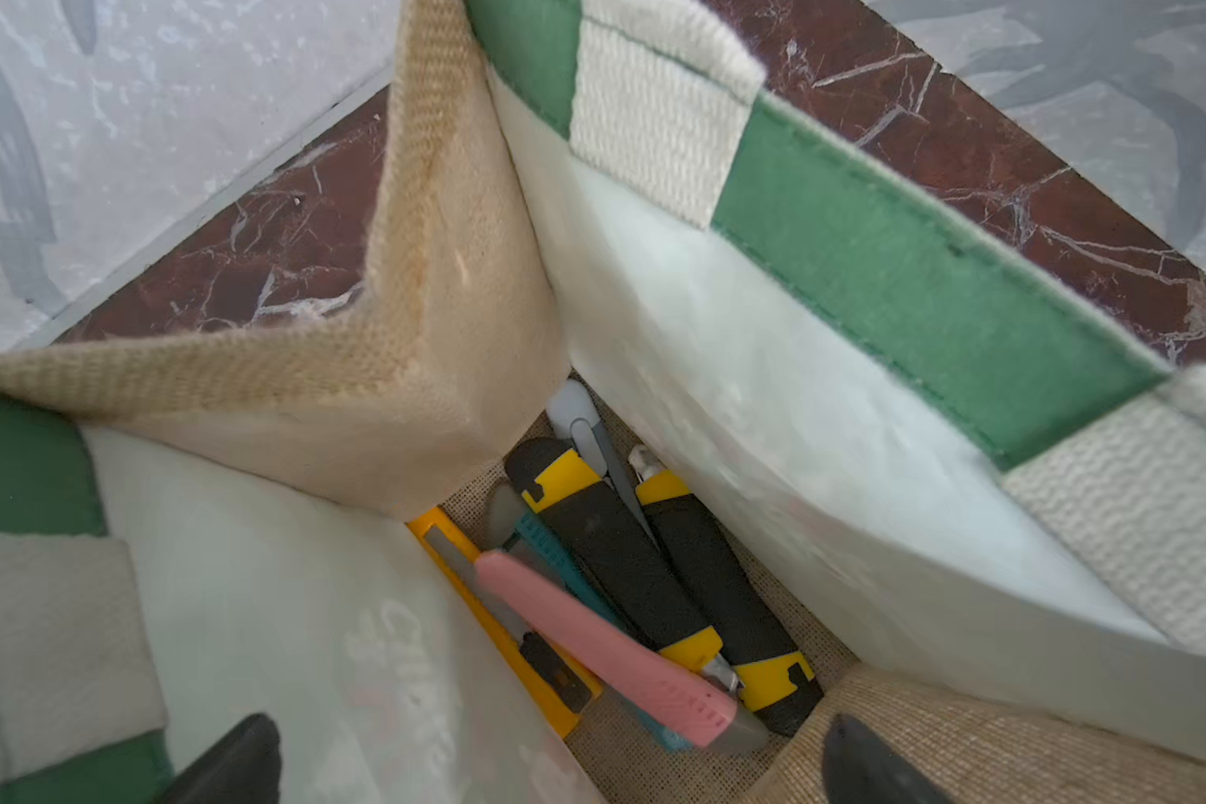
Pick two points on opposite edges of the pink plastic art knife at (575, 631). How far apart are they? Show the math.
Real size ≈ 16.3 cm
Edges: (476, 567), (756, 749)
Size in pixels = √((756 - 476)² + (749 - 567)²) = 334 px
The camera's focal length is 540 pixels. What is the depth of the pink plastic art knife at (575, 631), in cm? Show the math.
Distance = focal length · real size / size in pixels = 540 · 16.3 / 334 = 26.4 cm
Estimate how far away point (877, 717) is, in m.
0.210
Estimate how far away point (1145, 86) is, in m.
0.346
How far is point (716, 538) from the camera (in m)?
0.293
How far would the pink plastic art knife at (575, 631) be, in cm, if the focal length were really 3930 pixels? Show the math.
Distance = focal length · real size / size in pixels = 3930 · 16.3 / 334 = 191.8 cm
